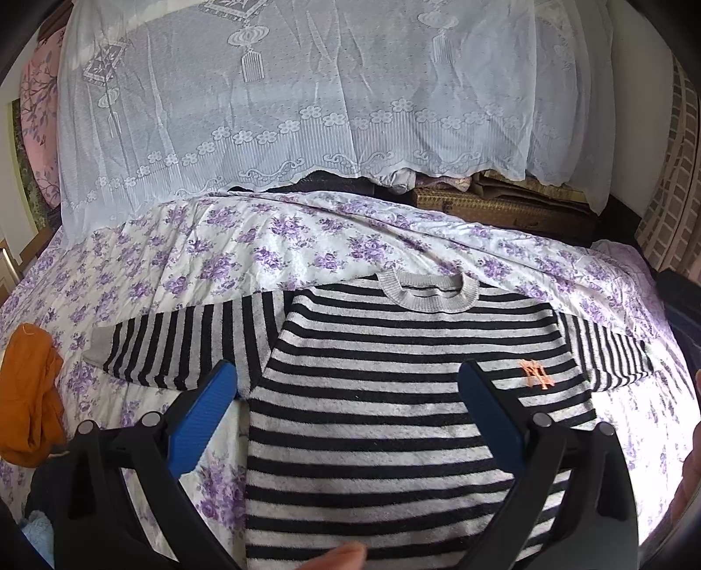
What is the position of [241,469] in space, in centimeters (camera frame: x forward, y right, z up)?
(19.2, -9.7, -17.1)

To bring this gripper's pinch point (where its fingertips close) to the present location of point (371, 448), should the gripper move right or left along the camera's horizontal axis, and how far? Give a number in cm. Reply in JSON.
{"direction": "right", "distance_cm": 2.3}

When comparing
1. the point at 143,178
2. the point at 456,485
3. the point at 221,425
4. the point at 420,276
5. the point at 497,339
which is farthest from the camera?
the point at 143,178

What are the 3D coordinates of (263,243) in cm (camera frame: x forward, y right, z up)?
(44.3, -14.2, 7.4)

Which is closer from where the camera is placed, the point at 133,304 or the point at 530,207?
the point at 133,304

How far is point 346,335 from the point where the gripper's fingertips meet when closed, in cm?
19.1

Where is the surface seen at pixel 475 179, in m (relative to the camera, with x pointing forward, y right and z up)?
(0.641, 0.361, 0.297)

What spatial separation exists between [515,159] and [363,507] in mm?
737

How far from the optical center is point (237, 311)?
324mm

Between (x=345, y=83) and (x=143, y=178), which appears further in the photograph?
(x=143, y=178)

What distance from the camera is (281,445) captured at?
0.210m

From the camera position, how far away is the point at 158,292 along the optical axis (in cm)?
35.0

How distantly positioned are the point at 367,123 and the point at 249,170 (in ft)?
1.058

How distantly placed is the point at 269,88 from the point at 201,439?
68.1 centimetres

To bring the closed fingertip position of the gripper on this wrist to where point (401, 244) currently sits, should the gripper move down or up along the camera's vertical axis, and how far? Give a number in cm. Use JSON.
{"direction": "up", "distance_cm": 10.9}

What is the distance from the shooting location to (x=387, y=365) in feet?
0.945

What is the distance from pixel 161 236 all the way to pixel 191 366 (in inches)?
15.54

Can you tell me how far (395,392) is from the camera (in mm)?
259

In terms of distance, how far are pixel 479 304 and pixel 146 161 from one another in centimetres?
86.9

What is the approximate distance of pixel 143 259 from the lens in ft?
1.404

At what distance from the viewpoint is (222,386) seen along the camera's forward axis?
0.309 ft

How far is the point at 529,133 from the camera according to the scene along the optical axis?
46.7cm

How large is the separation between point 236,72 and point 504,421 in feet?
2.422

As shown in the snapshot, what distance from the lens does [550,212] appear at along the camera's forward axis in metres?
0.614

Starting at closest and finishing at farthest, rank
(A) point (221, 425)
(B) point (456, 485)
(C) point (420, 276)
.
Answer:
(B) point (456, 485)
(A) point (221, 425)
(C) point (420, 276)

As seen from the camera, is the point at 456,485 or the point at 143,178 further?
the point at 143,178

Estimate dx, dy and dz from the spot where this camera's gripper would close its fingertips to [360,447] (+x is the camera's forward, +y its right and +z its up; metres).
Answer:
(0.081, 0.013, -0.112)
